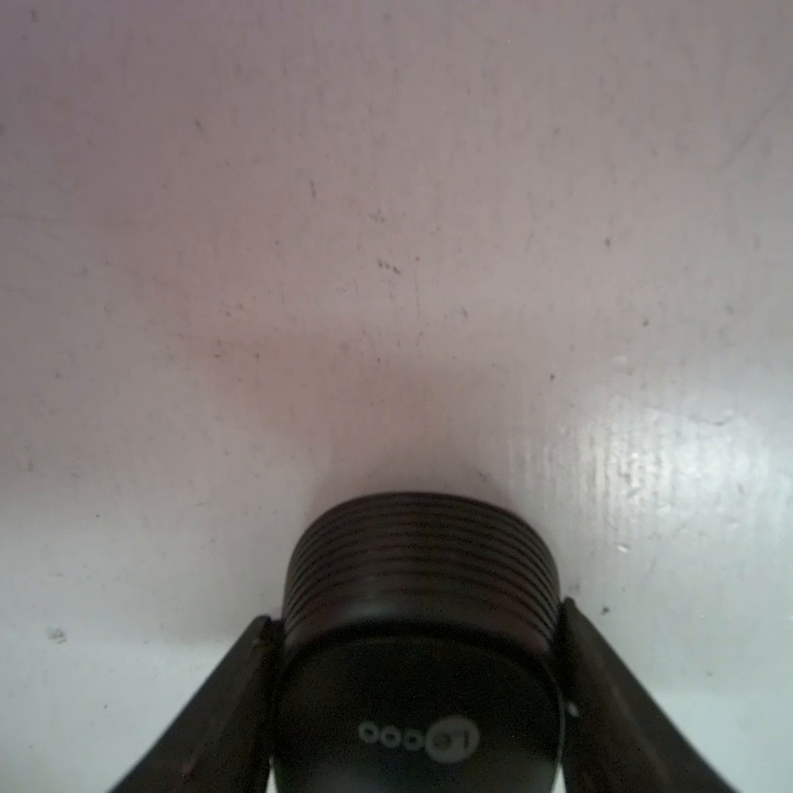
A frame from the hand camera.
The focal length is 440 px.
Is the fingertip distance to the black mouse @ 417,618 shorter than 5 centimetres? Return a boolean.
true
